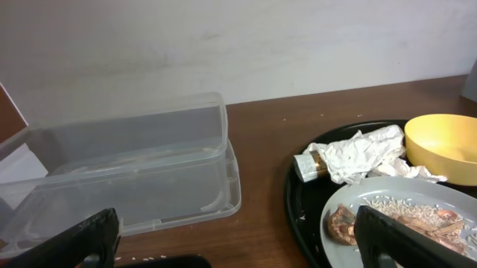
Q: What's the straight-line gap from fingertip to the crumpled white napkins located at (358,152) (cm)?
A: 28.1
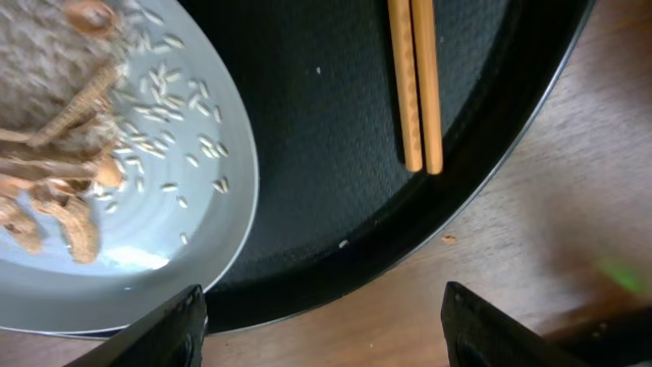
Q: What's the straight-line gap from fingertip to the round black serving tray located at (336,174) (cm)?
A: 8.6
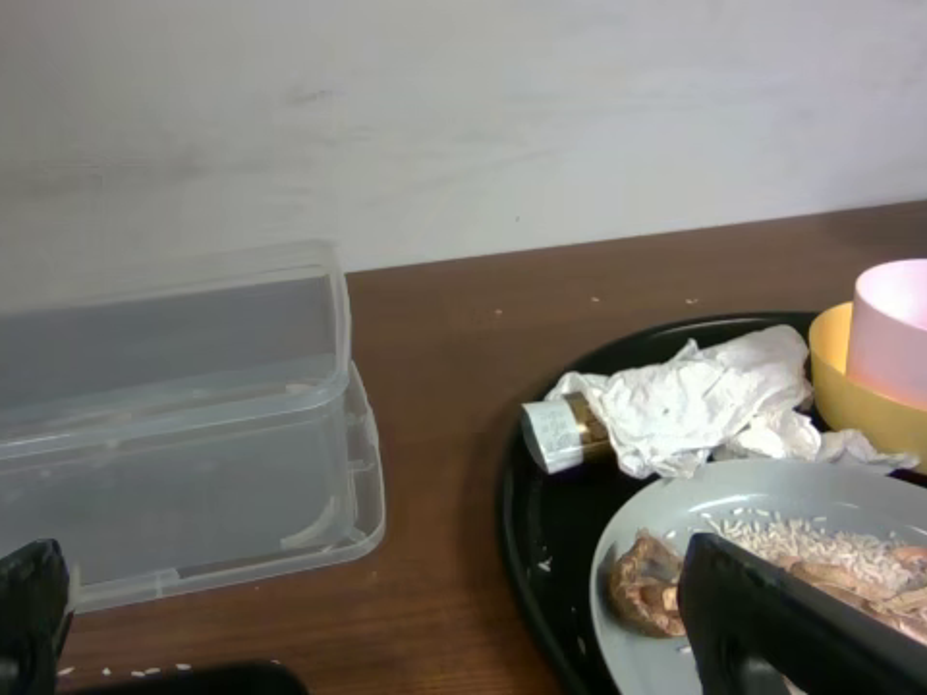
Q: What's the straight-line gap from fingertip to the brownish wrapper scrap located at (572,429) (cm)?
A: 25.5
